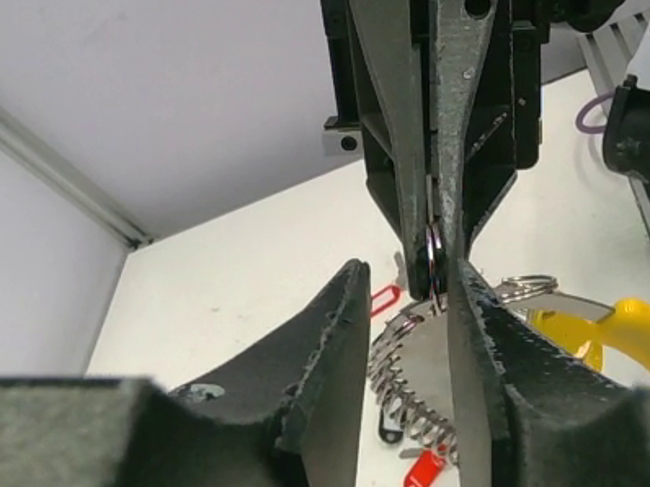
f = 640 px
In camera coordinates, the red tag at x=418, y=471 has a depth of 51.8 centimetres.
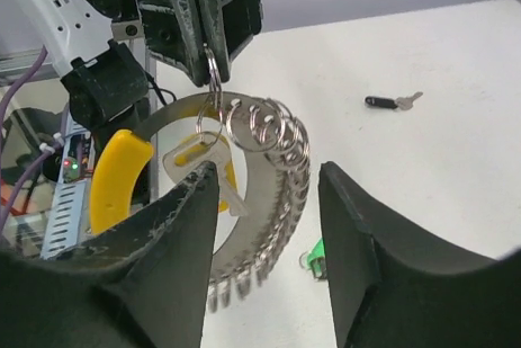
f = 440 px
In camera coordinates, the yellow segment at x=127, y=154 has a depth of 17.8 centimetres.
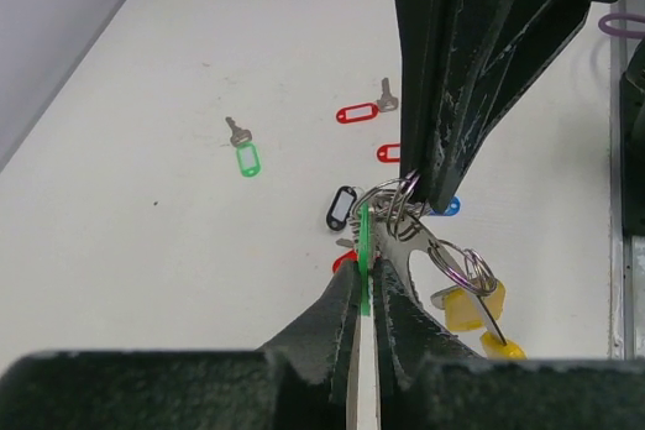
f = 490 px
In camera coordinates, the green tag at x=248, y=160 has a depth of 54.2 centimetres.
